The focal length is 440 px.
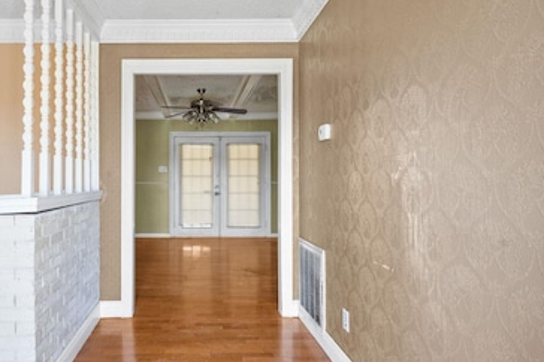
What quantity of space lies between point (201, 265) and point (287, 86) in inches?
118

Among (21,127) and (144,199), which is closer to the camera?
(21,127)

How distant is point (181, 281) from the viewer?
492 cm

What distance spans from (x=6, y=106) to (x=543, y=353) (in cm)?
377

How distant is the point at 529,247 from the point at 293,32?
2963 mm

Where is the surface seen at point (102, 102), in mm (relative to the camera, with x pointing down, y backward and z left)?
(-673, -3607, 1458)

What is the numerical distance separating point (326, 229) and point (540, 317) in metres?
1.85

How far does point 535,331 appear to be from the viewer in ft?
4.14

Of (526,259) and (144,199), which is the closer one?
(526,259)

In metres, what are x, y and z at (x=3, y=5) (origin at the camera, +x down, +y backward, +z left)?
(-1.34, -3.07, 2.03)

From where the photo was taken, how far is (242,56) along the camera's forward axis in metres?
3.82

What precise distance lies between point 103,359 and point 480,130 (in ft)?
8.06

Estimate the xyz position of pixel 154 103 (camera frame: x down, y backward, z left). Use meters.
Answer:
(-1.33, -7.42, 2.05)

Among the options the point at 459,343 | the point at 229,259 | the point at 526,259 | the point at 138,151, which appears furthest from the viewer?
the point at 138,151

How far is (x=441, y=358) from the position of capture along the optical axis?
5.48 ft

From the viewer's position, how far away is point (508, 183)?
52.8 inches

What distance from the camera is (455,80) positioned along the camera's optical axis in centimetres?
158

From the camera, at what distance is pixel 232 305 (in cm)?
404

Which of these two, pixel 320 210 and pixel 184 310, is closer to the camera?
pixel 320 210

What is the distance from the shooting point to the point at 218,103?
306 inches

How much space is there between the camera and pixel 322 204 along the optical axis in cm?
318

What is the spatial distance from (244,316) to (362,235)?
5.66ft

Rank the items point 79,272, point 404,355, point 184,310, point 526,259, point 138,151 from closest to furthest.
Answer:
1. point 526,259
2. point 404,355
3. point 79,272
4. point 184,310
5. point 138,151
